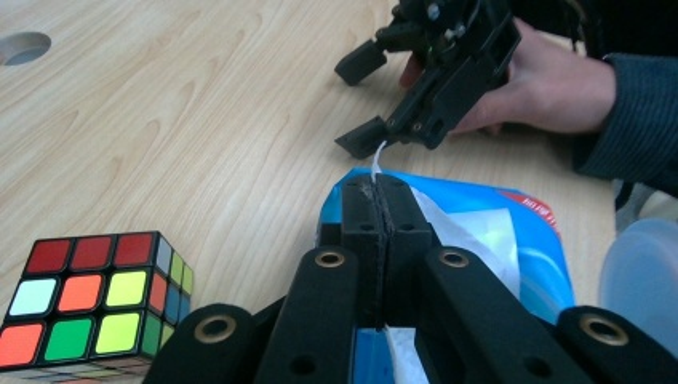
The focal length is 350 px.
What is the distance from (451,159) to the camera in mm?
271

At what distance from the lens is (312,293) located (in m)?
0.063

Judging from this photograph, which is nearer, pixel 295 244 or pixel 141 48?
pixel 295 244

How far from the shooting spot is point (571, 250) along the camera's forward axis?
0.234 metres

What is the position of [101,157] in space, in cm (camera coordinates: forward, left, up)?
(25.4, 17.5, 2.6)

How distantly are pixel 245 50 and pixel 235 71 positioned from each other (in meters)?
0.031

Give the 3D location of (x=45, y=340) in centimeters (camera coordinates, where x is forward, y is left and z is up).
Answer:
(13.7, 11.7, -5.9)

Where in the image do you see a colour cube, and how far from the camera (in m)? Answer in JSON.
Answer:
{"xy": [95, 300], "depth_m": 0.146}

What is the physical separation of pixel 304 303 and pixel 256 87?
274 mm

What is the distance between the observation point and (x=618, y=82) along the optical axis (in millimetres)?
220

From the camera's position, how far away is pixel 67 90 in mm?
289

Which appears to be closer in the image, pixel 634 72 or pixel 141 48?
pixel 634 72

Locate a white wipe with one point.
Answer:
(376,164)

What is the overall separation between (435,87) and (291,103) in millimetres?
131

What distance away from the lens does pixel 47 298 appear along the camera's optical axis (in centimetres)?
14.6

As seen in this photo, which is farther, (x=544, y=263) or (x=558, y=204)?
(x=558, y=204)

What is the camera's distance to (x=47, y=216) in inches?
8.92

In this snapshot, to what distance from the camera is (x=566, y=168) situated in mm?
272

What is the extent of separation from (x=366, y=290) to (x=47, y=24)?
42.5 cm
